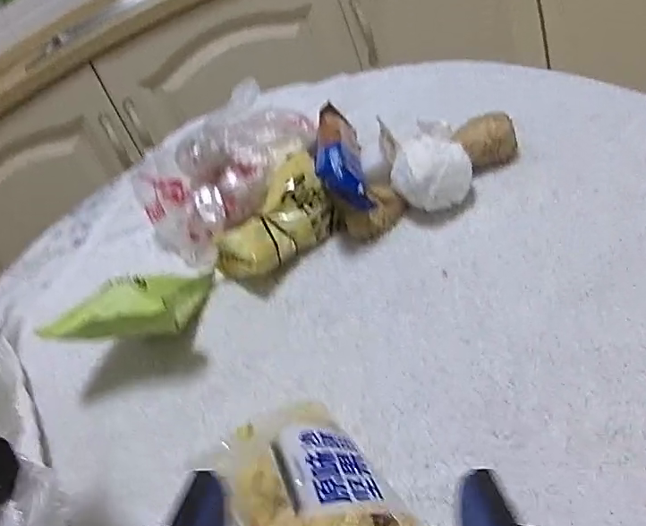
**Question:** So is the surface at [157, 429] further from the camera than 13 cm, would you say?
**Answer:** yes

**Question:** Check whether the surface at [484, 99] lies at a greater depth than the surface at [437, 507].
**Answer:** yes

**Question:** what is distance of the surface at [137, 311] to the camera
Report lengths in centimetres. Number only.
**Answer:** 23.1

**Question:** For this image, is the camera closer to the surface at [93, 55] or not, when compared with the surface at [150, 362]?
**Answer:** no

**Question:** Please tell me the depth of the surface at [337, 83] as seen from the camera. Report lengths in centimetres. Number only.
**Answer:** 42.7

